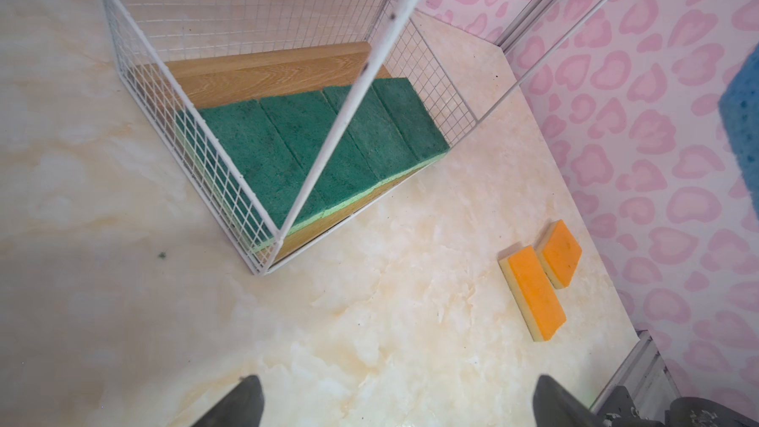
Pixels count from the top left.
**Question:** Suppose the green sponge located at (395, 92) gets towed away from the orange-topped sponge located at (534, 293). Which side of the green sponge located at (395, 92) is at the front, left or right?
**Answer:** Left.

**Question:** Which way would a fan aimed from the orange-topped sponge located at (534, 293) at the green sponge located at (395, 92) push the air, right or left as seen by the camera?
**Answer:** Left.

